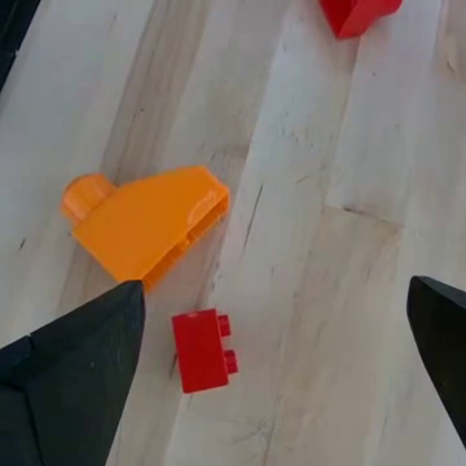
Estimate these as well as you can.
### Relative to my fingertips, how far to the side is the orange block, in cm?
5.5 centimetres left, more or less.

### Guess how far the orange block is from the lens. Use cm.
Maybe 18.6 centimetres.

